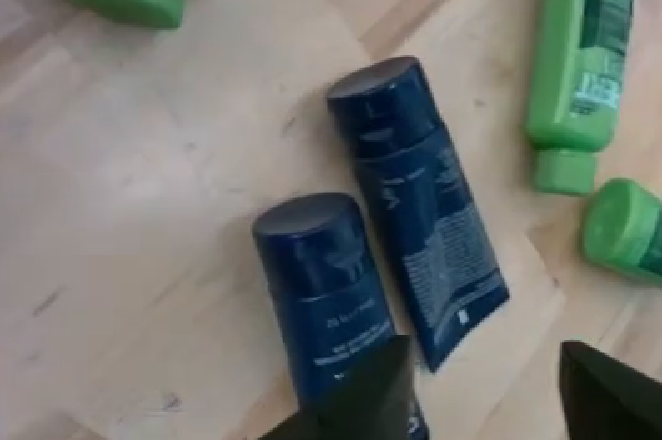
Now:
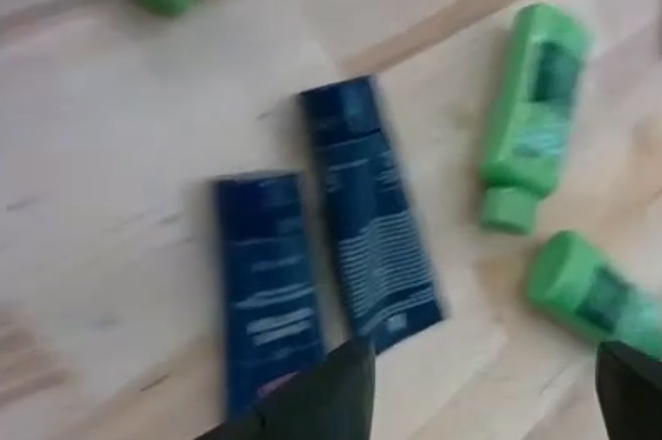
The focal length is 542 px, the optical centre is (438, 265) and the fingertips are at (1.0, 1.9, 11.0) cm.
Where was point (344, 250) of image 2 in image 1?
[410, 266]
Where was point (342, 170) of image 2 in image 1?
[400, 184]
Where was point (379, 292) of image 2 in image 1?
[446, 294]
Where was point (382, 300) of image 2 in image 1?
[449, 299]
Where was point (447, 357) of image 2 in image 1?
[514, 333]
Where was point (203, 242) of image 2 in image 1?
[256, 291]
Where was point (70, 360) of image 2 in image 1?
out of view
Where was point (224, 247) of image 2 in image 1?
[287, 303]
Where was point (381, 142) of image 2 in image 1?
[438, 141]
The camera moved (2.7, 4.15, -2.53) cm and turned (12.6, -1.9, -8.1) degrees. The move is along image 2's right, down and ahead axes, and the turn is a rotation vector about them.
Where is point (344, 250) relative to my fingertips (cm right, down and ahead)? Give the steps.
Same point in image 1: (410, 266)
Lens distortion: small
With the camera's turn undone = (410, 266) rotated by (-12.6, 1.9, 8.1) degrees = (419, 384)
Disparity in y = 384 - 250 = 134 px
Pixels from centre = 384 - 265 = 119 px
Depth = (focal length * move down - pixels from centre * move ahead) / disparity = (542 * 4.15 - 119 * (-2.53)) / 134 = (2249.3 - (-301.07)) / 134 = 2550.37 / 134 = 19.0 cm
Right of the camera = (x - centre x) * depth / focal length = (344 - 438) * 19.0 / 542 = -3.3 cm
Down from the camera = (y - centre y) * depth / focal length = (250 - 265) * 19.0 / 542 = -0.5 cm
Offset = (right, down, depth) - fingertips = (-3.3, -0.5, 19.0) - (1.0, 1.9, 11.0) = (-4.3, -2.4, 8.0) cm
Between the fingers? no
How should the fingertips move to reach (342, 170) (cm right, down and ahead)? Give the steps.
Same point in image 1: (400, 184)
Lens distortion: small
With the camera's turn undone = (400, 184) rotated by (-12.6, 1.9, 8.1) degrees = (422, 300)
Disparity in y = 300 - 170 = 130 px
Pixels from centre = 300 - 265 = 35 px
Depth = (focal length * move down - pixels from centre * move ahead) / disparity = (542 * 4.15 - 35 * (-2.53)) / 130 = (2249.3 - (-88.55)) / 130 = 2337.85 / 130 = 18.0 cm
Right of the camera = (x - centre x) * depth / focal length = (342 - 438) * 18.0 / 542 = -3.2 cm
Down from the camera = (y - centre y) * depth / focal length = (170 - 265) * 18.0 / 542 = -3.2 cm
Offset = (right, down, depth) - fingertips = (-3.2, -3.2, 18.0) - (1.0, 1.9, 11.0) = (-4.2, -5.1, 7.0) cm
Between the fingers? no
